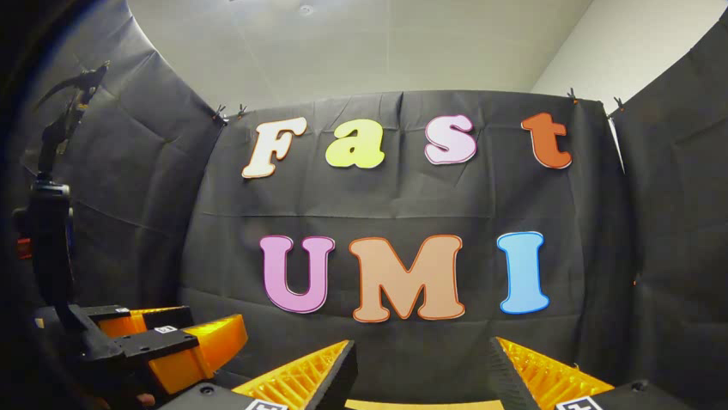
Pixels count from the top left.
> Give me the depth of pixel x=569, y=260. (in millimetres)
727
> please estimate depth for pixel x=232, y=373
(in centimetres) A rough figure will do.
83
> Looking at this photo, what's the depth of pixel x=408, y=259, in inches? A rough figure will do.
34
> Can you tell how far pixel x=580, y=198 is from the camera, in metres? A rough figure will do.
0.78
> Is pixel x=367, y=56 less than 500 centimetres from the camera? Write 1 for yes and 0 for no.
1
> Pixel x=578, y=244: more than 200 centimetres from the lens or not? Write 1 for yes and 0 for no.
0
